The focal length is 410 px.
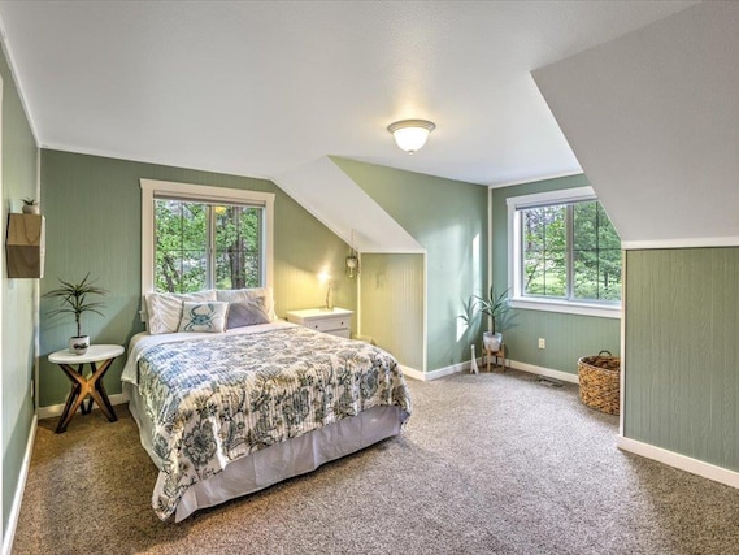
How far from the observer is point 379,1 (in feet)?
4.98

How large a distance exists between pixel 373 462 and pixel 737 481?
2.13 meters

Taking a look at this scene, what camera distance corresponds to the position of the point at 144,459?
2747 mm

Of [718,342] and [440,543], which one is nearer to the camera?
[440,543]

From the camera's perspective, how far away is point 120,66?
2.07 meters

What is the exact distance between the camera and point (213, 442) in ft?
7.07

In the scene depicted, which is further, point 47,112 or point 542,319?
point 542,319

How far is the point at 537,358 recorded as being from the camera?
464cm

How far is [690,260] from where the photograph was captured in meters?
2.51

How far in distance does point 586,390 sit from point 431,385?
4.74 ft

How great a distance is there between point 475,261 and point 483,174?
3.52ft

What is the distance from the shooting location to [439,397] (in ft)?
12.8

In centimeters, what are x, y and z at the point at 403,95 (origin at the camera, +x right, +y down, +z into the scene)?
(19, -103, 232)

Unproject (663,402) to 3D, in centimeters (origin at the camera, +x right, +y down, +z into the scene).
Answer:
(191, 81, 262)

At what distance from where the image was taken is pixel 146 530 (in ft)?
6.71

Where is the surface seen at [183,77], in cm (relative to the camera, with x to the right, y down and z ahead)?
(-97, -104, 217)

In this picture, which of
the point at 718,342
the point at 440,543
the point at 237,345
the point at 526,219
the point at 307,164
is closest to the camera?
the point at 440,543

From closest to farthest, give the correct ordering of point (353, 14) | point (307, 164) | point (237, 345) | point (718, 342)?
point (353, 14) → point (718, 342) → point (237, 345) → point (307, 164)

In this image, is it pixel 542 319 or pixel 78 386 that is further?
pixel 542 319

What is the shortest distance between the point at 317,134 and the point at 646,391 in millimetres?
2917

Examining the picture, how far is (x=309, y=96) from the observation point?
2380 mm

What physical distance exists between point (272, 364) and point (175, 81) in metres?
1.71

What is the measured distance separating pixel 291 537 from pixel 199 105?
2471 mm
